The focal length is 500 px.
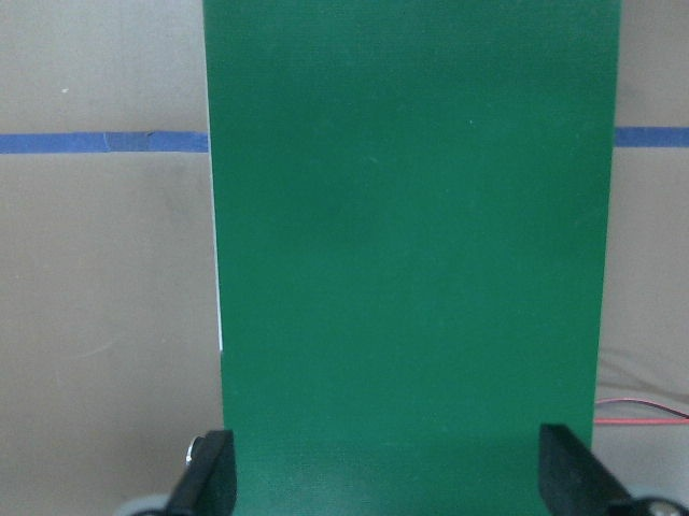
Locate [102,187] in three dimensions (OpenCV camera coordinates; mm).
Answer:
(-127, -37, 261)

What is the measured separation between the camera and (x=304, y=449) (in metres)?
0.206

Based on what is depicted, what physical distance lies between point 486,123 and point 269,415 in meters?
0.142

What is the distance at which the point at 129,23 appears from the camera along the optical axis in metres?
0.247

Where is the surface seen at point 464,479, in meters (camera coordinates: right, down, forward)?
(0.049, 0.092, 0.208)

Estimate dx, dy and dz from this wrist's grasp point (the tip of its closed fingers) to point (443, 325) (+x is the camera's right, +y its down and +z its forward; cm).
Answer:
(2.6, -3.1, 3.6)

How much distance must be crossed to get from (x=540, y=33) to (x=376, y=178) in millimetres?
78

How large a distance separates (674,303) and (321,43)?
225 millimetres

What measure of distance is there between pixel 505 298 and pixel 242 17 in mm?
143

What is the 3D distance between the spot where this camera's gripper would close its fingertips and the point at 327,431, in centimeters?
5.0

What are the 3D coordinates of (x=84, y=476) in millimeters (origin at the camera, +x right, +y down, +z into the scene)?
(-152, 127, 289)

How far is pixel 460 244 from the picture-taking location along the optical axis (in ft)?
0.628

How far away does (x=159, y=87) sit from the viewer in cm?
25.2

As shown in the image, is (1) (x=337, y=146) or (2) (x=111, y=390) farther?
(2) (x=111, y=390)

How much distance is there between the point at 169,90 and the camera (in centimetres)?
25.2

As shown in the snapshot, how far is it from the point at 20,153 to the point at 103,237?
60 mm

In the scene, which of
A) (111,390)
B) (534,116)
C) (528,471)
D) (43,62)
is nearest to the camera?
(534,116)

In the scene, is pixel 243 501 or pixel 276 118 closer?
pixel 276 118

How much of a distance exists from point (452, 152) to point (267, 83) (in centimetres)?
7.3

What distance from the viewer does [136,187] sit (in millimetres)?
260

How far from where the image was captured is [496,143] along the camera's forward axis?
18.5 centimetres

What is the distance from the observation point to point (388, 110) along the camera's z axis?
0.184 m

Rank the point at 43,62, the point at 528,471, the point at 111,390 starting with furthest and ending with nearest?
1. the point at 111,390
2. the point at 43,62
3. the point at 528,471

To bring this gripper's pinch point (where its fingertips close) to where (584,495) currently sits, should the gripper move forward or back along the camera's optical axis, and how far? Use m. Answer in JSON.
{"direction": "back", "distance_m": 0.043}

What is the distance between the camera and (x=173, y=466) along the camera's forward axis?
0.286 metres

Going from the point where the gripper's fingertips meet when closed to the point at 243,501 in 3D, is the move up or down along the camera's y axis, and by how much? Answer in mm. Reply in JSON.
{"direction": "down", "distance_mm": 44}

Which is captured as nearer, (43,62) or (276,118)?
(276,118)
